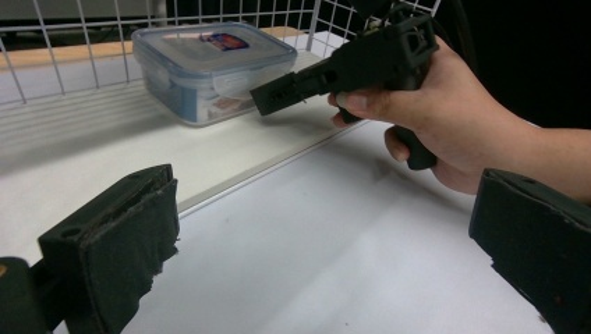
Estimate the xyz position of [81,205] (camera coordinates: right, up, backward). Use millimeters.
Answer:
(-121, -22, -170)

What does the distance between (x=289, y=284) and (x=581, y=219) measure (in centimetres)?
13.9

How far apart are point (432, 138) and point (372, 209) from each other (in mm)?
69

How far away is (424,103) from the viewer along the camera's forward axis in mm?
193

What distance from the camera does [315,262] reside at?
0.188 meters

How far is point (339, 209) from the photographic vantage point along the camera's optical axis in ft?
0.746

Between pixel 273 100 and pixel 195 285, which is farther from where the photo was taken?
pixel 273 100

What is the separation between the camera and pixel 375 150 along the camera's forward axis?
299 mm

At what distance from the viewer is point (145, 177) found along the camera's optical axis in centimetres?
7.8

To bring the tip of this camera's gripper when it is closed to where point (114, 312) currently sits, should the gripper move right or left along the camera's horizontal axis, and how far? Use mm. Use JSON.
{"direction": "left", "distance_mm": 48}

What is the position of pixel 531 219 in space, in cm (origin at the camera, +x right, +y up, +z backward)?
(5.7, -1.3, -7.1)

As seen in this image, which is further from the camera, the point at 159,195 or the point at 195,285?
the point at 195,285

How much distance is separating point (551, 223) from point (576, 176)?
17.9 cm

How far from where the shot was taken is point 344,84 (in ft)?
0.662

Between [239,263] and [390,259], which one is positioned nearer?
[239,263]

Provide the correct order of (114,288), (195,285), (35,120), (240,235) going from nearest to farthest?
(114,288) < (195,285) < (240,235) < (35,120)

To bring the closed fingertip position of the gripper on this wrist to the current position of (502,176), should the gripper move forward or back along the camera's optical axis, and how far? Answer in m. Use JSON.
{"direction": "back", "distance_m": 0.032}

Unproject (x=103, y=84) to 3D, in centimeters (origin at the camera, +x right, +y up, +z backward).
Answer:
(-17.6, 7.6, -27.7)

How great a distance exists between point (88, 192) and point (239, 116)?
5.29 inches

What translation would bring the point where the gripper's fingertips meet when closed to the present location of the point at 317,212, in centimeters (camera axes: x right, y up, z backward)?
(0.6, -2.7, -10.9)

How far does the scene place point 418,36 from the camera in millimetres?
180

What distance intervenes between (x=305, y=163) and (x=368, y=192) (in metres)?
0.058

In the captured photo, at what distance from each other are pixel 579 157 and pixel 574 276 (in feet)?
0.600

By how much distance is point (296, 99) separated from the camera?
23.4 centimetres

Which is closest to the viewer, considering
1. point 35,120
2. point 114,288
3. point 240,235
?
point 114,288

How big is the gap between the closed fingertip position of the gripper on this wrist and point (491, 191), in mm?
53

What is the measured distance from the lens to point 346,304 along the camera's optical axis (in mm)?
170
